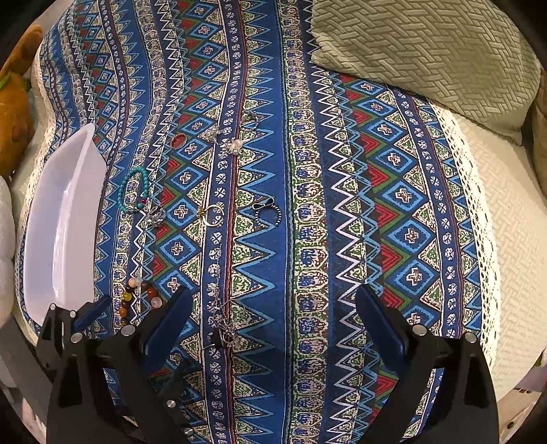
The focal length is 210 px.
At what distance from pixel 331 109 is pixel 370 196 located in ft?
0.35

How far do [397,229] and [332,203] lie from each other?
0.196 feet

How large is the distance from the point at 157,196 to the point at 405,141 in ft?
0.89

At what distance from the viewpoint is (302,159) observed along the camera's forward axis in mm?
185

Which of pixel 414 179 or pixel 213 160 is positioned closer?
pixel 414 179

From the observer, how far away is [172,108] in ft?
0.79

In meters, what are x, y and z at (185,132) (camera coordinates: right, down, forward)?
(-0.105, -0.116, 0.222)

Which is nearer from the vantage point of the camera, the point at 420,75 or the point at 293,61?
the point at 420,75

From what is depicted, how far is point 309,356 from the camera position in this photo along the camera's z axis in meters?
0.14

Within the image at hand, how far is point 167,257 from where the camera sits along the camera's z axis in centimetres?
18.5

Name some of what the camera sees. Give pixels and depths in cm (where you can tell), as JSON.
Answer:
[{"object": "chain", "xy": [222, 335]}, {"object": "green pillow", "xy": [427, 57]}, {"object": "red ring", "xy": [178, 140]}, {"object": "blue patterned cloth", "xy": [307, 204], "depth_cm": 17.4}, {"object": "brown plush toy", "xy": [17, 102]}, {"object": "dark ring", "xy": [268, 213]}]

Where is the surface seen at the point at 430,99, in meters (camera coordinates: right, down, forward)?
(0.205, -0.165, 0.176)

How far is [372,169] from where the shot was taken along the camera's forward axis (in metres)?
0.17

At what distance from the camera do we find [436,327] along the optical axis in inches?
4.84

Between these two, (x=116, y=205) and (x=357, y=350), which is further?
(x=116, y=205)

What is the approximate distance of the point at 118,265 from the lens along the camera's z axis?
194 mm

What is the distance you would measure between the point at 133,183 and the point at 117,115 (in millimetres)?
175

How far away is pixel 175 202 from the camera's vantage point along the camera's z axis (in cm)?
19.9
